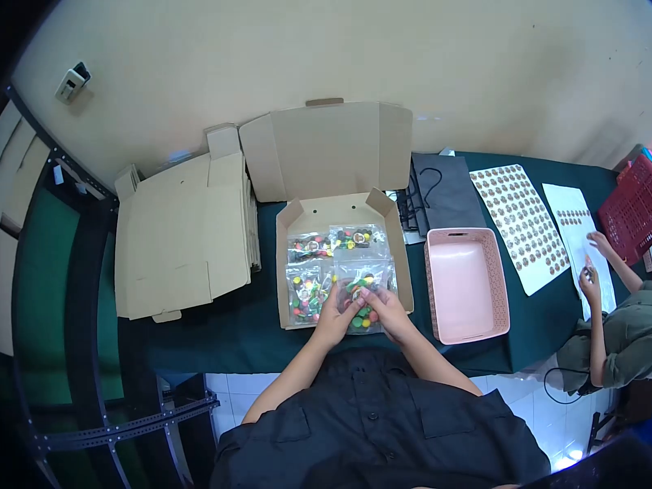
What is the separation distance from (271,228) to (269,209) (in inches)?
3.16

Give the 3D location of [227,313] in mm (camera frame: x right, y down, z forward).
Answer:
(-296, 200, 681)

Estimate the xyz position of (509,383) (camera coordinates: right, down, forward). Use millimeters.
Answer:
(1161, 917, 1103)

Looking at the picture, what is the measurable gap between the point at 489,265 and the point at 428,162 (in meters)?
0.398

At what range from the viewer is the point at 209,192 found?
602 millimetres

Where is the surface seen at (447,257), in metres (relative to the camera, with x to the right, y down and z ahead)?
(0.373, 0.041, 0.707)

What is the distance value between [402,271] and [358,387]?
0.381 metres

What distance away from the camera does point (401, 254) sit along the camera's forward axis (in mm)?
634

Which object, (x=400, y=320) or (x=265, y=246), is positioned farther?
(x=265, y=246)

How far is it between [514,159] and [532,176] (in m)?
0.108

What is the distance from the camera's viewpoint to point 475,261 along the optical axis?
2.222 ft

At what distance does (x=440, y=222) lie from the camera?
0.685 metres

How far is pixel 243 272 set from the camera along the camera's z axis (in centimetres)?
51.3

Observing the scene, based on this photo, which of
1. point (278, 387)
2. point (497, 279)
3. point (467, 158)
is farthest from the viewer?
point (467, 158)

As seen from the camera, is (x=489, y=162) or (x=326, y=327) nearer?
(x=326, y=327)

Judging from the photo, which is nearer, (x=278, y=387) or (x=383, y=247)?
(x=278, y=387)

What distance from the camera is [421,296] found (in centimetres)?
67.9

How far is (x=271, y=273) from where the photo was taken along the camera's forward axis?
727 mm

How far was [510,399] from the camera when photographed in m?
1.057

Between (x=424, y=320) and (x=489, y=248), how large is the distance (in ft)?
0.996

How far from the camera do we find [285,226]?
29.63 inches

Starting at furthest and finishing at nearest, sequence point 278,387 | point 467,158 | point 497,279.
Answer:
point 467,158, point 497,279, point 278,387

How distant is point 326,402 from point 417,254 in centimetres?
55.7
